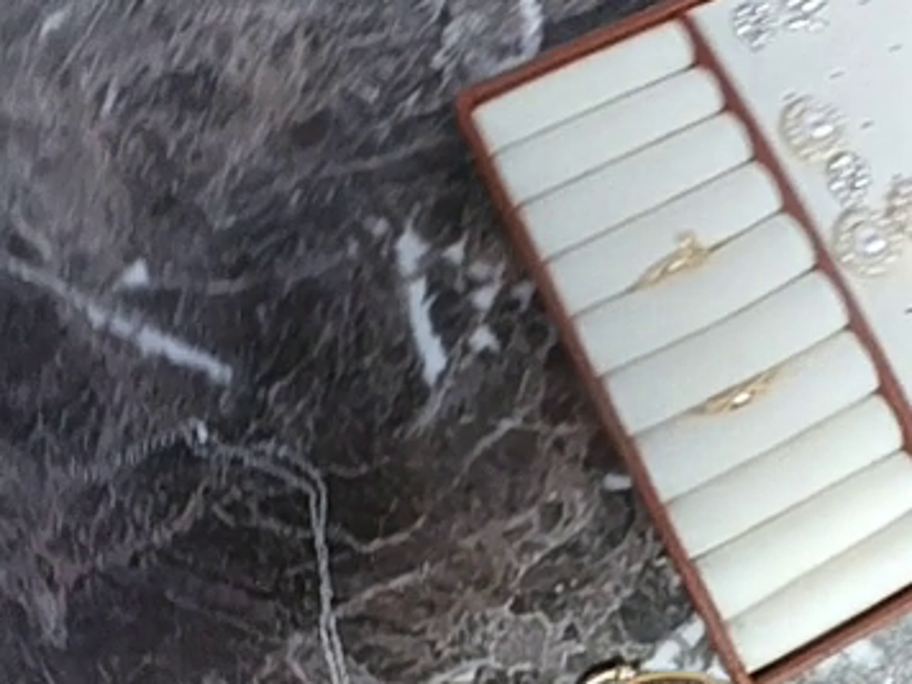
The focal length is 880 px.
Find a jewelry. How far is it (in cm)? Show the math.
Location: (815, 131)
Opposite edges: (787, 104), (832, 149)
Apparent span = √((832 − 787)² + (149 − 104)²) = 64 px
True span ≈ 1.5 cm
Distance = focal length × true span / apparent span = 880 × 1.5 / 64 = 20.6 cm
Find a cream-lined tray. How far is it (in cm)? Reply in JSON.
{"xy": [900, 224], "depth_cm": 19.4}
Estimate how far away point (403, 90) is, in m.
0.231
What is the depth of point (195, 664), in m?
0.201
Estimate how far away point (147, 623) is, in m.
0.203
